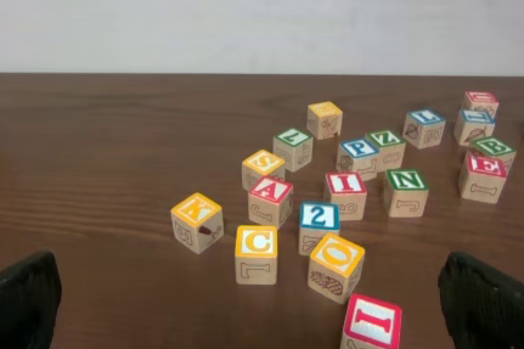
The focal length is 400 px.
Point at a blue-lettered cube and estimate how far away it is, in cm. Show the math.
Location: (320, 214)
Endpoints: (299, 228), (339, 228)
Size in the image = 339 - 299 = 40 px
Actual size ≈ 2.9 cm
Distance from the camera = focal length × actual size / size in the image = 400 × 2.9 / 40 = 29.0 cm
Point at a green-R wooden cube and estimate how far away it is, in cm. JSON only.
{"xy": [490, 147], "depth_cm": 37.4}
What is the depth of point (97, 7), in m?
0.594
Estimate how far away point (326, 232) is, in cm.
29.0
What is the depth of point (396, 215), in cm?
34.0
